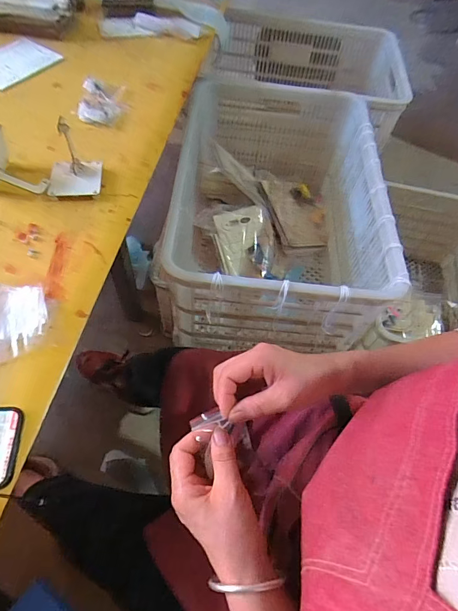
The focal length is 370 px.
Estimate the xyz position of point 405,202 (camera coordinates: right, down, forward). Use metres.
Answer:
(0.601, -0.350, 1.255)

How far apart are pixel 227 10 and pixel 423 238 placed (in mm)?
978

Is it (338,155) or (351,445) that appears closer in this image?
(351,445)

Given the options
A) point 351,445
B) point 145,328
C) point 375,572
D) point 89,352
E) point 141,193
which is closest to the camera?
point 375,572

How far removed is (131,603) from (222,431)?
0.374m

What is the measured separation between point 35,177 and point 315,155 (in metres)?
0.752

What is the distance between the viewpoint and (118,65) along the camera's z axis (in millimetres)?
736

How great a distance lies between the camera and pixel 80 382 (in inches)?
44.39

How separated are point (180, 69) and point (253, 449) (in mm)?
756

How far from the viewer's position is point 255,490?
19.17 inches

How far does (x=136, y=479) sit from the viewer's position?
1016 millimetres

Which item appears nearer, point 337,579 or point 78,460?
point 337,579

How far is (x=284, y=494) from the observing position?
1.343 ft

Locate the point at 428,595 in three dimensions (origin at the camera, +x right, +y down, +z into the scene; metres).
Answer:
(0.111, 0.161, 0.204)

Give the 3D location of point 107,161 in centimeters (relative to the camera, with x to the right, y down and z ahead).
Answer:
(-19.8, -23.4, 59.7)

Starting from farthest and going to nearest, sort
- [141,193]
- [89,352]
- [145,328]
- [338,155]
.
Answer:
[145,328], [89,352], [338,155], [141,193]

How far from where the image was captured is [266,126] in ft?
3.354

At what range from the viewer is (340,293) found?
0.600 m

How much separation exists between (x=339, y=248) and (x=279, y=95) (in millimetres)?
408

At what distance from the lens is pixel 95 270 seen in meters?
0.491

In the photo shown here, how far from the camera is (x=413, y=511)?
24.2 centimetres

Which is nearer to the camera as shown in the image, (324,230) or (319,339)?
(319,339)

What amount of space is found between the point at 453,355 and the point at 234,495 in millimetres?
277
